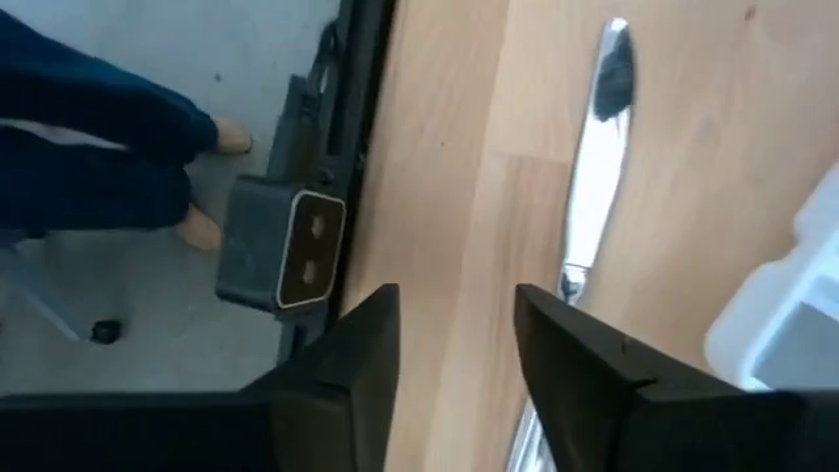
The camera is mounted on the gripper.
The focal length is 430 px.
What offset, measured in the gripper's frame, separates the fingertips from the knife? In centimetres, please. Use a full sentence. -> The TCP reaches the knife after a tool-frame translation of 6.8 cm to the right, 3.2 cm up and 8.8 cm forward.
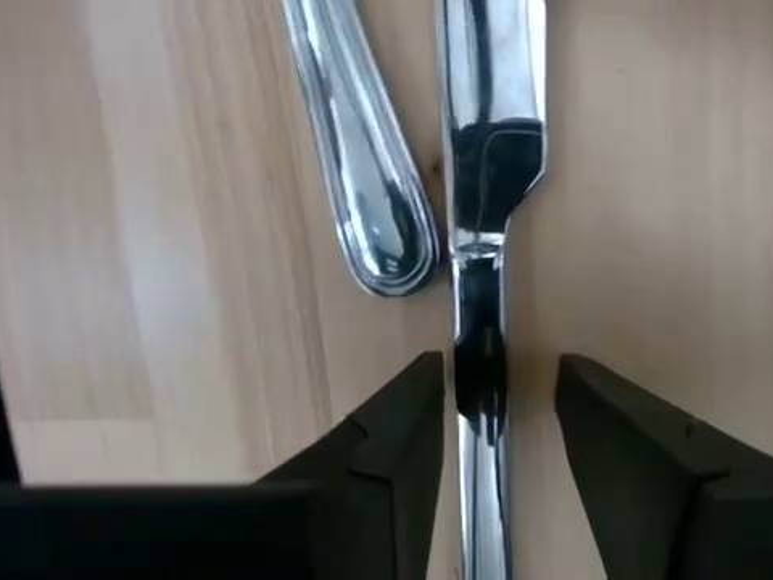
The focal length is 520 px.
What offset, measured in the gripper's frame, separates the fingertips from the knife at (488, 29)? In centimetres, please. Use a full sentence. -> The TCP reaches the knife at (488, 29) after a tool-frame translation of 0.6 cm to the left, 6.6 cm up and 0.3 cm back.
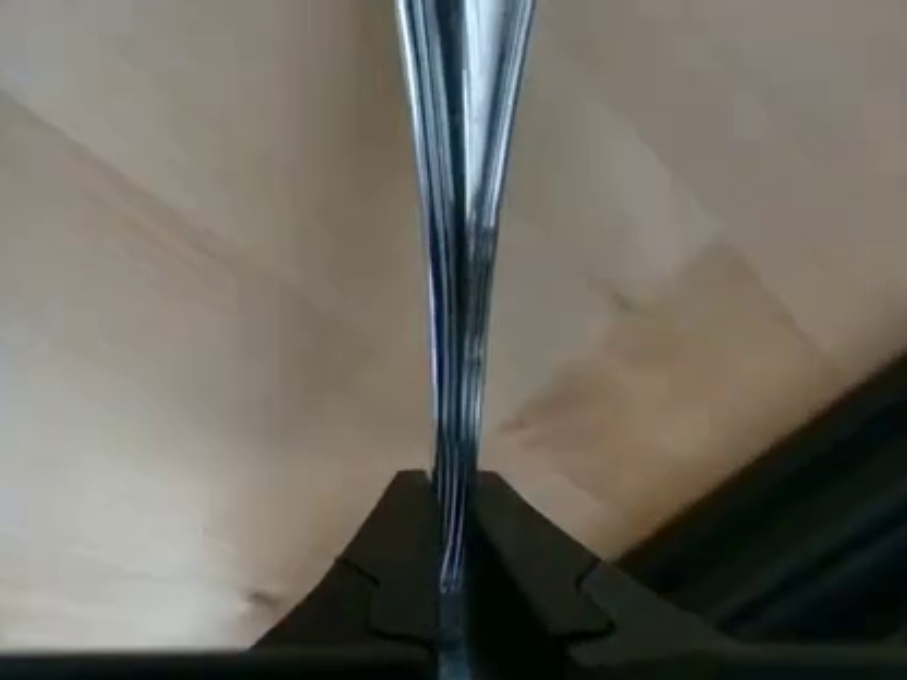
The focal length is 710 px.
What offset, measured in the gripper's frame, separates the fingertips from the shiny silver spoon at (487, 73)? In centimetres, please. Use a full sentence. -> The TCP reaches the shiny silver spoon at (487, 73) after a tool-frame translation of 0.4 cm to the right, 6.2 cm up and 0.2 cm forward.
